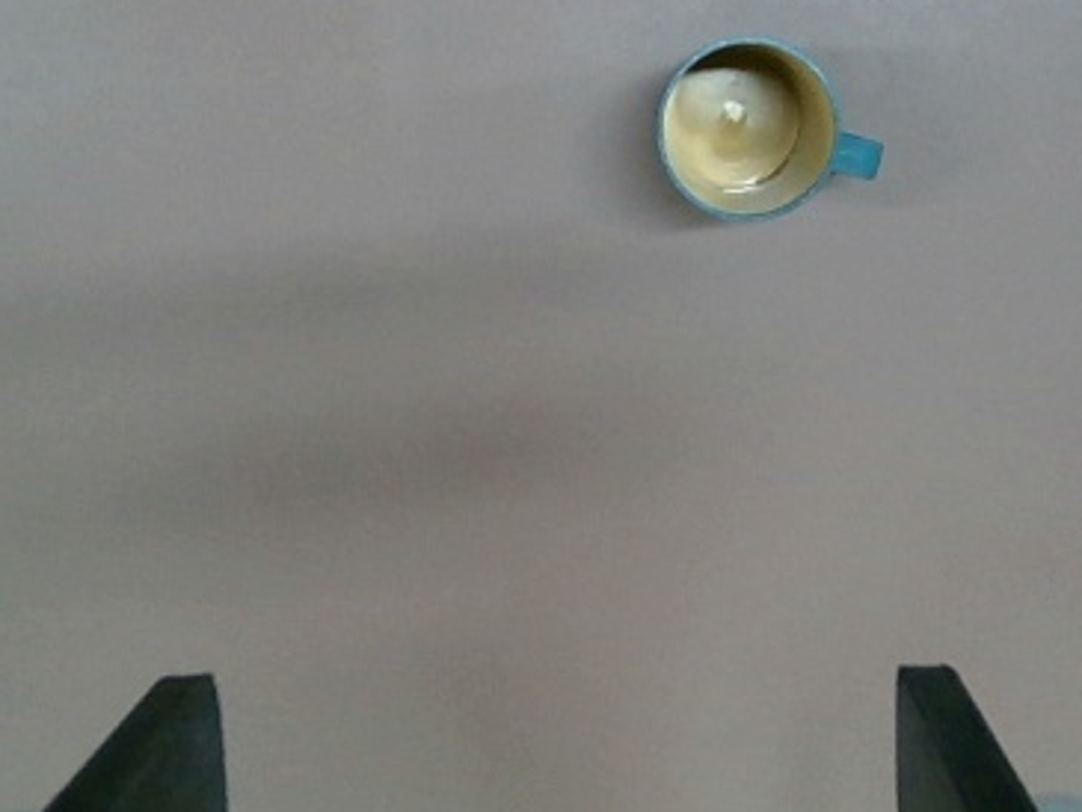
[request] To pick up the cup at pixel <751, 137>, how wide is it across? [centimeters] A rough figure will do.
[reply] Around 9 cm.
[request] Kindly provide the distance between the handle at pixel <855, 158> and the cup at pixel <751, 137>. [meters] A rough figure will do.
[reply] Around 0.06 m.
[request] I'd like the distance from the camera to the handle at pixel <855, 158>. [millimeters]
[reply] Around 581 mm.
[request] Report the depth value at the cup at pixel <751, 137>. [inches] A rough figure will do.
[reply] Around 24 in.
